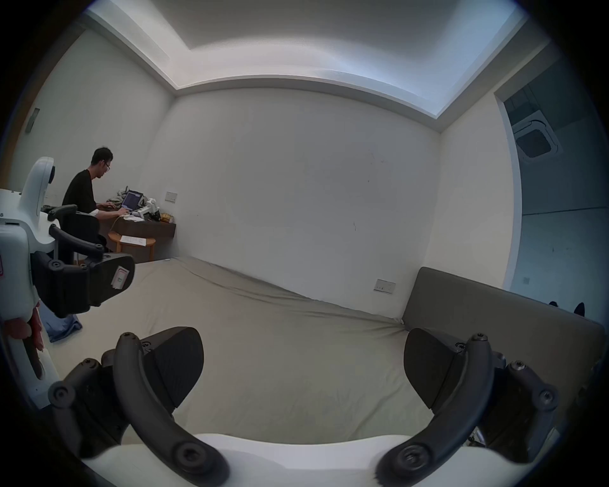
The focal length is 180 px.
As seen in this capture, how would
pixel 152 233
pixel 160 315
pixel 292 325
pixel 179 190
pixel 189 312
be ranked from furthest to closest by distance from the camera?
pixel 179 190 > pixel 152 233 > pixel 292 325 > pixel 189 312 > pixel 160 315

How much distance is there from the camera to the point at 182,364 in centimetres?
5.8

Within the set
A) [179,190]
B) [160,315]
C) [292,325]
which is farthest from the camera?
[179,190]

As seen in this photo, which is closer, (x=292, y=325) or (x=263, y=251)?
(x=292, y=325)

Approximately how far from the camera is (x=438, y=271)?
104.8 centimetres

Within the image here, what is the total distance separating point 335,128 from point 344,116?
176mm

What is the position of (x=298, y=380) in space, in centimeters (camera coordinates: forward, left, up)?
(51.8, 2.2, -48.3)

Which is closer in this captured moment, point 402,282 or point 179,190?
point 402,282

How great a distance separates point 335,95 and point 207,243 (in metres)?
1.85

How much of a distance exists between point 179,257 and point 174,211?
52.3 cm

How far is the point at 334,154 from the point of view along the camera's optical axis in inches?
53.54

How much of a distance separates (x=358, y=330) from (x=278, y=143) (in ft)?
5.16

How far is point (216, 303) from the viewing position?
34.65 inches

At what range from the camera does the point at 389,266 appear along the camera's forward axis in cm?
135.5

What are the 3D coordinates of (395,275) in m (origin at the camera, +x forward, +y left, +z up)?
(1.352, -0.746, -0.266)

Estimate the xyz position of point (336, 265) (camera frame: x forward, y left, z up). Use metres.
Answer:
(1.391, -0.248, -0.170)

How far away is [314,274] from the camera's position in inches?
55.32

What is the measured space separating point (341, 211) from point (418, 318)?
1.02 meters

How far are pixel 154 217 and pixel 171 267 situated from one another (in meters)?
0.61

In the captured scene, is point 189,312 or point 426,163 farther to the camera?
point 426,163

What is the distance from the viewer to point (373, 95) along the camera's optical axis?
118.8cm

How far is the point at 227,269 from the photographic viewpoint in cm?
145.5

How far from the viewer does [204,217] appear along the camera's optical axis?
4.828ft
